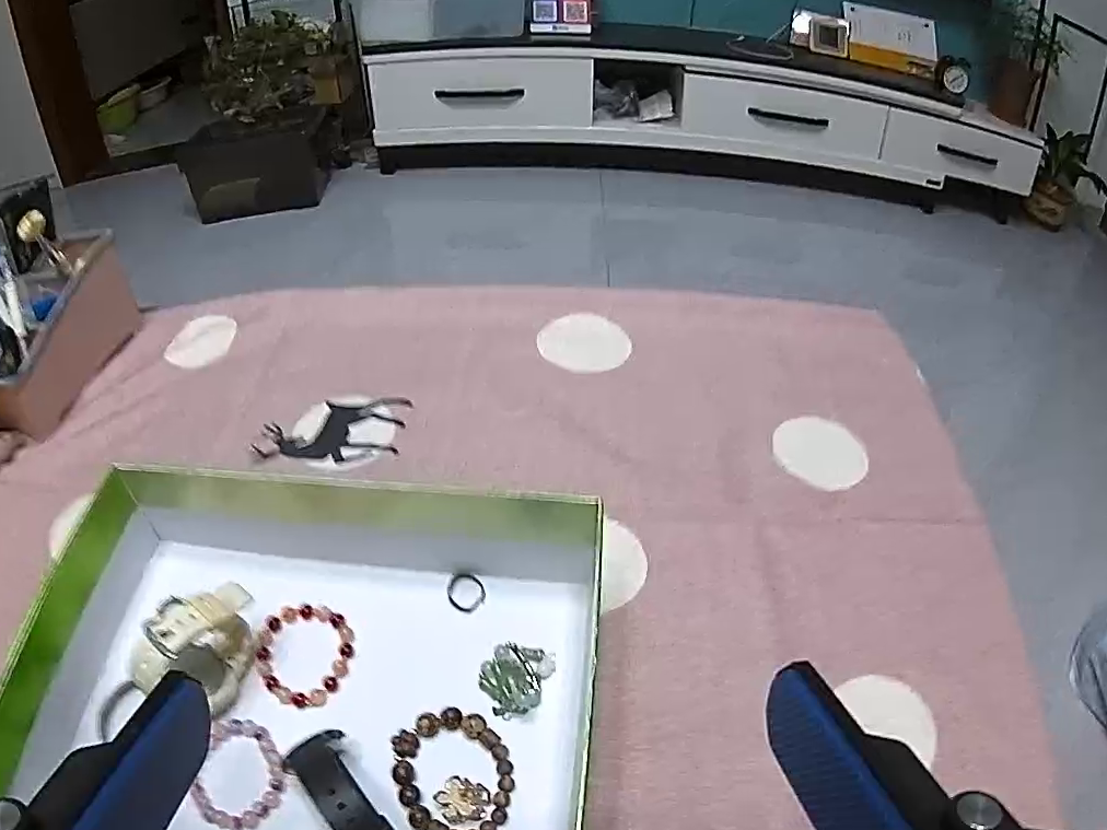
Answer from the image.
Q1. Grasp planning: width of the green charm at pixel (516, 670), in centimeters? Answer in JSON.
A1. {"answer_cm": 3.3}

